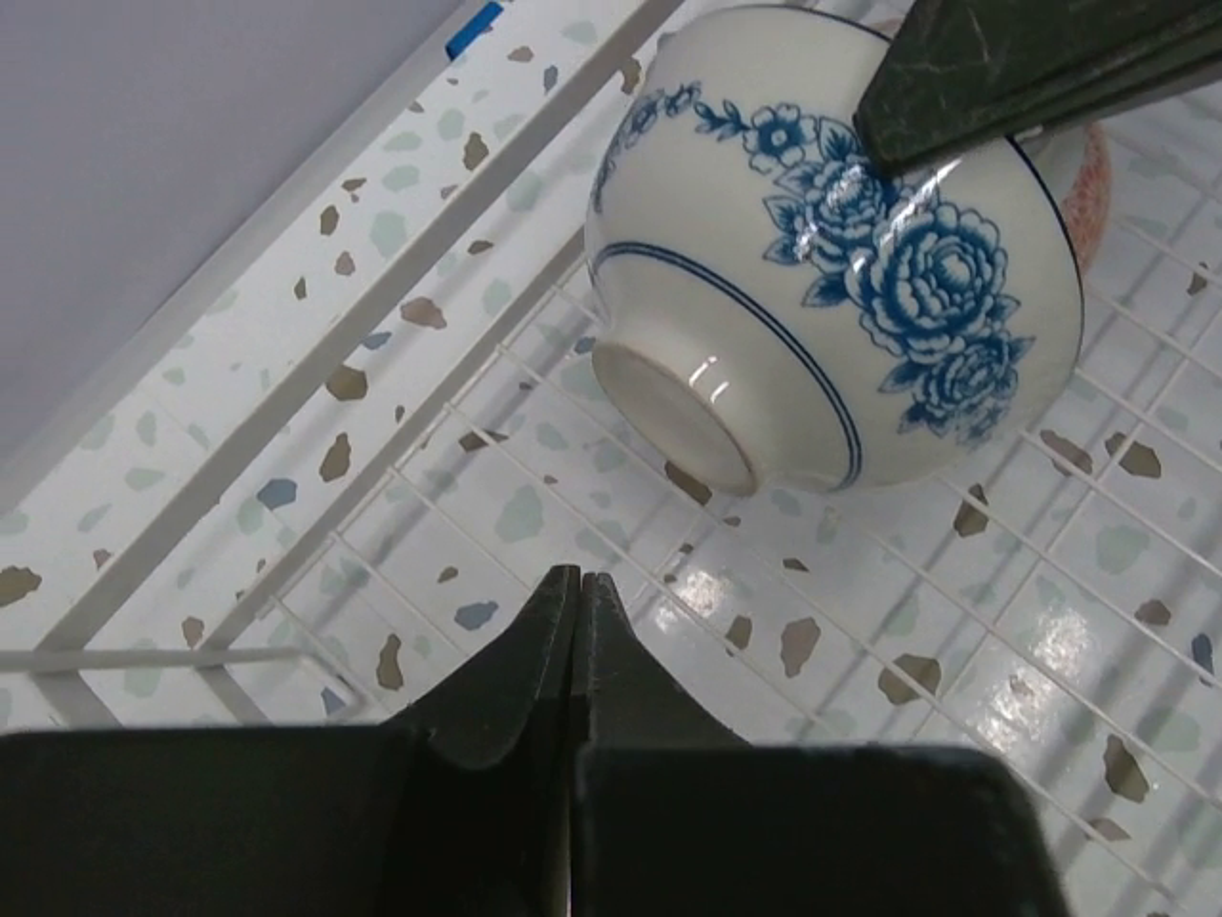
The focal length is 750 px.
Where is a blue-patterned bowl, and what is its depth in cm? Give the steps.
Position in the image: (829, 325)
Endpoints: (591, 260), (1064, 230)
Apparent span = √((1064 - 591)² + (260 - 230)²) = 474 px
Physical span ≈ 9.0 cm
Distance = focal length × physical span / apparent span = 750 × 9.0 / 474 = 14.2 cm
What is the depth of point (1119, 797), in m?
0.235
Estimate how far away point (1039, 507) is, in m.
0.259
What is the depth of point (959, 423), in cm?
14.6
